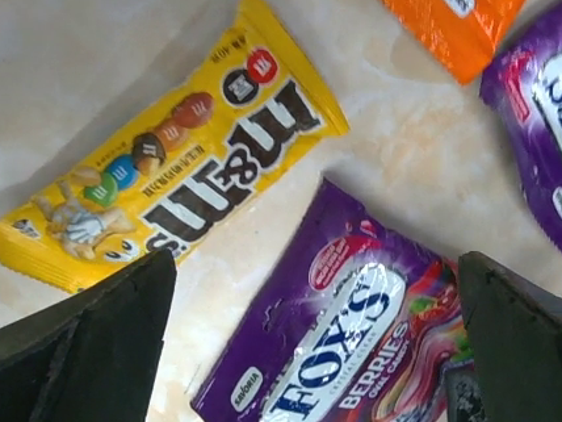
Question: A horizontal scan of the image sees the purple packet @ 342,350 before the yellow packet @ 225,133. At which edge, right or left, does the scan finish?
Answer: left

Question: If an outpainting tool extended the scene outward past the yellow packet @ 225,133, away from the purple packet @ 342,350, which border would grow, right or left?
Answer: left

